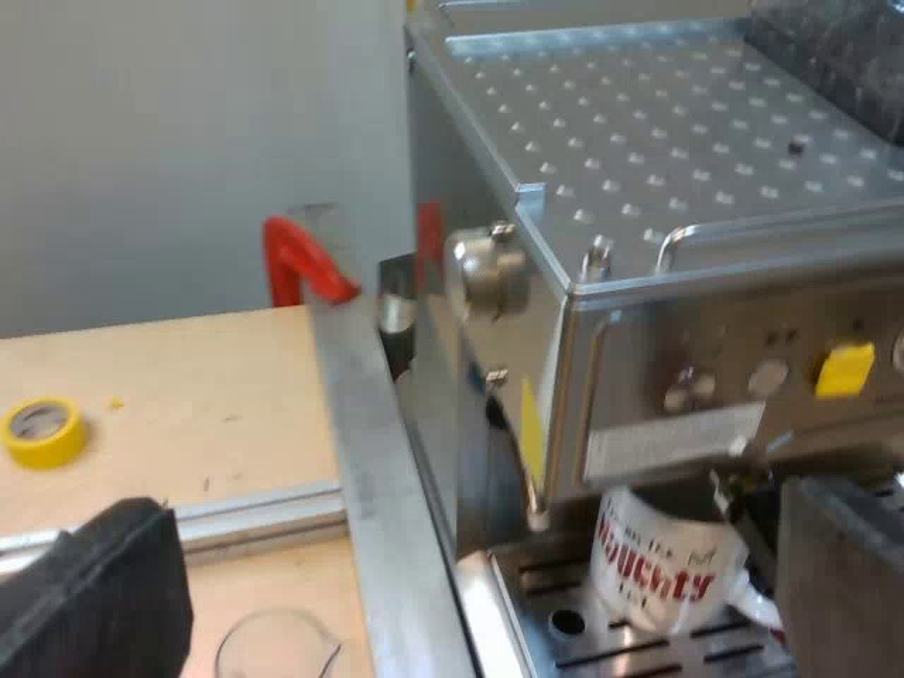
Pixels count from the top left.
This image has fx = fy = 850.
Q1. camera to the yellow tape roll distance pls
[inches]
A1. 24.7

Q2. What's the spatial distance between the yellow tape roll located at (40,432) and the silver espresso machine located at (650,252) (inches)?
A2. 20.3

